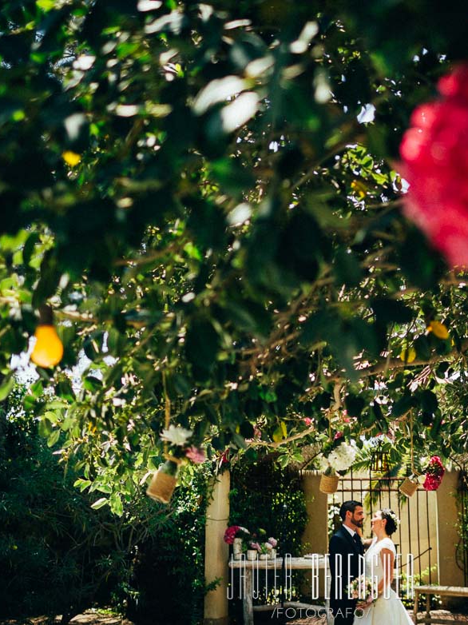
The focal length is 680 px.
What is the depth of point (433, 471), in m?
6.03
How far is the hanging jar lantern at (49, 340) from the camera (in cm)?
170.9
